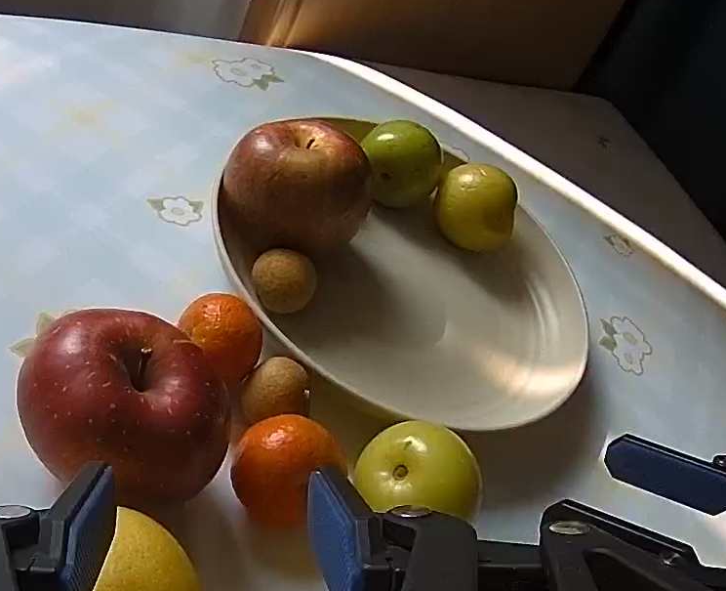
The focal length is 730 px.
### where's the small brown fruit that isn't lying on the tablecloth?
on the plate, next to an apple

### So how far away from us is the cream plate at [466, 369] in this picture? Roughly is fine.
336 mm

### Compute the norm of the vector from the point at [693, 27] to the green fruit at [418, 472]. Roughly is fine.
570 mm

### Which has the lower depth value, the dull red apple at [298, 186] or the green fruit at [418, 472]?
The green fruit

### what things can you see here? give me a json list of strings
["red apples", "small orange citrus fruits", "small round brown fruits", "small round green fruits", "yellow fruit", "cream plate", "floral tablecloth", "gripper fingers"]

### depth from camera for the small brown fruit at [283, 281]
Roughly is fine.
297 mm

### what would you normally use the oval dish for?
it's normally used for holding or serving food.

